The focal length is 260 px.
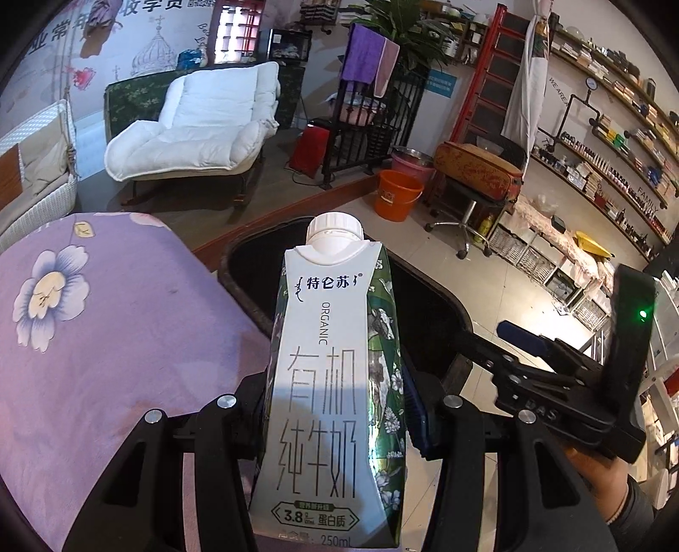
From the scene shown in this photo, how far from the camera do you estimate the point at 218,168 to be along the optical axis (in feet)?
2.871

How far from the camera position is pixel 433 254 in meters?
1.458

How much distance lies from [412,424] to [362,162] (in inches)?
70.42

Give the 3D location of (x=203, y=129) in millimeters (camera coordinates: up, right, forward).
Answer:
(830, -731, 1065)

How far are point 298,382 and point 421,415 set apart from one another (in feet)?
0.126

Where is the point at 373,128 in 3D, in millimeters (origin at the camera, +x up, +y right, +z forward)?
(1053, 217, 1513)

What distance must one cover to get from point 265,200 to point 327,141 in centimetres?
46.4

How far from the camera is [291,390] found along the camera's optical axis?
71 millimetres

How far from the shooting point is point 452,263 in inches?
56.66

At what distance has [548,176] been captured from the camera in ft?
4.339

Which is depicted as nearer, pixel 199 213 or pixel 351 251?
pixel 351 251

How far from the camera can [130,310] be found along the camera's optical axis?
0.545 feet

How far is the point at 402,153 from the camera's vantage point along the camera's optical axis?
66.39 inches

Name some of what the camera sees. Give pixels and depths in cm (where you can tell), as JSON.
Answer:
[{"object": "wheeled stool", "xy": [471, 195], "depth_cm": 129.6}, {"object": "orange bucket", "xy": [397, 195], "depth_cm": 149.3}, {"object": "white recliner", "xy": [191, 127], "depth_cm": 110.3}, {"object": "dark brown bin", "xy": [429, 322], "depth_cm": 34.1}, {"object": "purple floral cloth", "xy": [85, 319]}]

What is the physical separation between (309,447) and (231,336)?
135mm

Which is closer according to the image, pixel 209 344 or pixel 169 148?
pixel 209 344

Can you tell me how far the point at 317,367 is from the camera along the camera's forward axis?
75 millimetres
